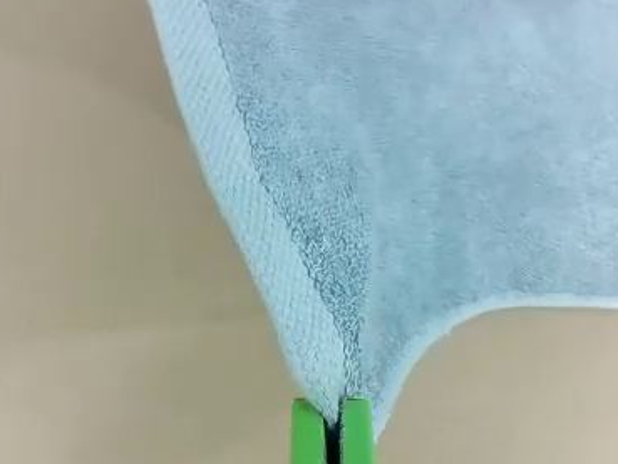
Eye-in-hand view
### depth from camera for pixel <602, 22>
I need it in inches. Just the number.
10.7

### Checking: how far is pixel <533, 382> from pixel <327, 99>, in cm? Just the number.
21.1

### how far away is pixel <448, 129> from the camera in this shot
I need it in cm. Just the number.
27.1

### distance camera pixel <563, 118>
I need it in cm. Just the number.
28.3

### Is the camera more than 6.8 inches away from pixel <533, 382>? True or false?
true

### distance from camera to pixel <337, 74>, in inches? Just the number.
9.5

